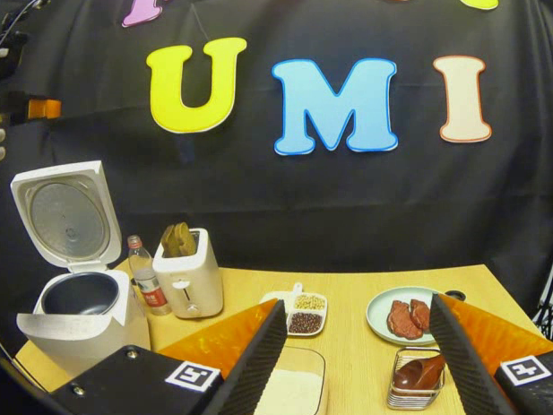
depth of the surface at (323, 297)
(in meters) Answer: 0.652 meters.
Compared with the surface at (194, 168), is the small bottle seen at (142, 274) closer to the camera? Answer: Yes.
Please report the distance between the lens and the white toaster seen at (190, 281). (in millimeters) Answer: 586 millimeters.
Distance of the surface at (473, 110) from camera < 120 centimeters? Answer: Yes.
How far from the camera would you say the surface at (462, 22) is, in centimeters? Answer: 56.8 centimeters.
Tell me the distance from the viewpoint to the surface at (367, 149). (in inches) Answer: 29.4 inches.
